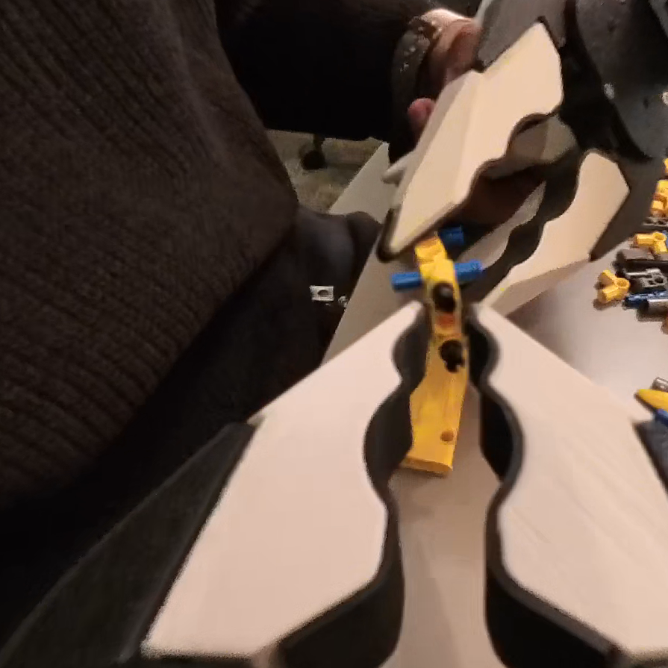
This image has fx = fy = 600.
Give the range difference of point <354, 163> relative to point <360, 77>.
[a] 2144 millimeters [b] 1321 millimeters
[b]

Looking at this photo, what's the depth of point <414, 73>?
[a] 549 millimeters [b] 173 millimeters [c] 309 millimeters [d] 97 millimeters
[c]

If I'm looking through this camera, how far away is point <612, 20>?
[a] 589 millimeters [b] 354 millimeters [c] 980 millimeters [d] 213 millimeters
[d]

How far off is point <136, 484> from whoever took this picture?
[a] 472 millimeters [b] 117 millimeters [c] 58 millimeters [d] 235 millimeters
[d]

